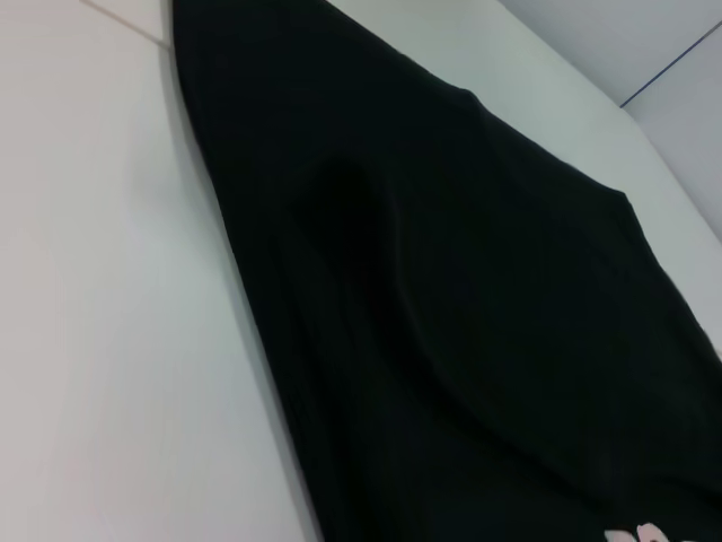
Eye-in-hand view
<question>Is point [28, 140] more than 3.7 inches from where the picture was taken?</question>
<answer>yes</answer>
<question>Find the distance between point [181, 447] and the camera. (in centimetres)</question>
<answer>19.5 centimetres</answer>
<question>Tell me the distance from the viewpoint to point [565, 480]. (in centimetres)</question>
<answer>31.1 centimetres</answer>
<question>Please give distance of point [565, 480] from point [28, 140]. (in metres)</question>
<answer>0.257 metres</answer>
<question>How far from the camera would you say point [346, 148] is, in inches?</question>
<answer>14.4 inches</answer>
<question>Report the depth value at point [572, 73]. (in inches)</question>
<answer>40.4 inches</answer>
